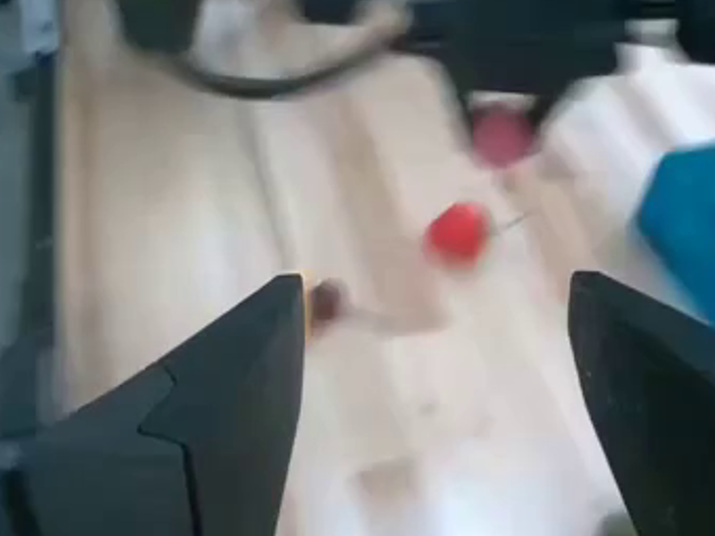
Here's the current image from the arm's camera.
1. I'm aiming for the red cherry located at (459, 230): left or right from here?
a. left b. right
b
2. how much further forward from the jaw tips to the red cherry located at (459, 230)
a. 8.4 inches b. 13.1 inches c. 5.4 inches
b
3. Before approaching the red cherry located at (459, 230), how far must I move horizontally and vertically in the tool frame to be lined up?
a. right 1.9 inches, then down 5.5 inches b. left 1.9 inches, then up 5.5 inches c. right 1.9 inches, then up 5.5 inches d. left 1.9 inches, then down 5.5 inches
a
